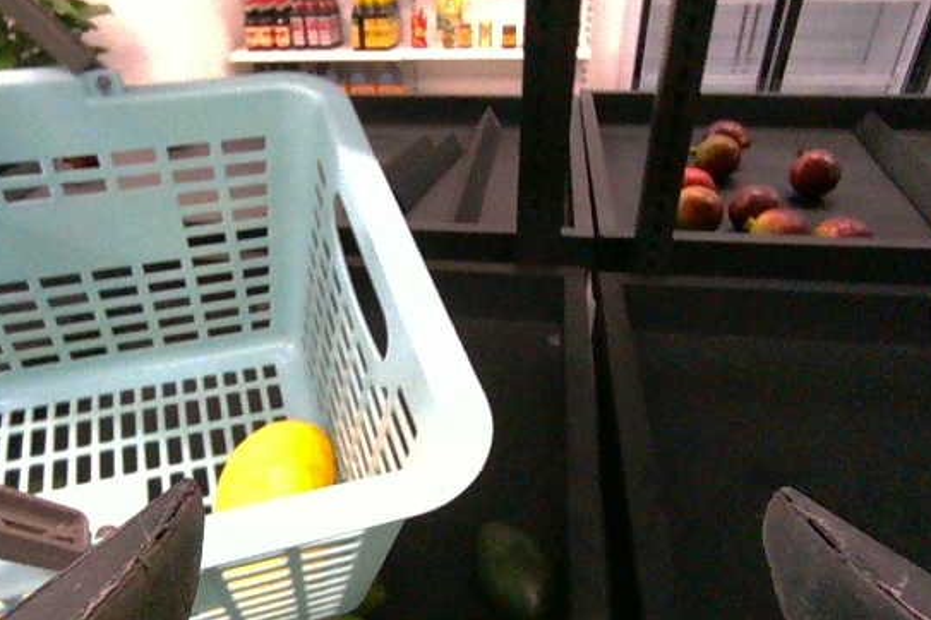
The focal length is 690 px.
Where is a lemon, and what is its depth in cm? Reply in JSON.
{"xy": [287, 458], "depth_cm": 37.2}
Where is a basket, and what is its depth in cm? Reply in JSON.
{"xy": [115, 283], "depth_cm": 43.6}
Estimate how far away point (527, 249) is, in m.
0.767
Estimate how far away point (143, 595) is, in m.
0.080
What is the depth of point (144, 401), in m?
0.467
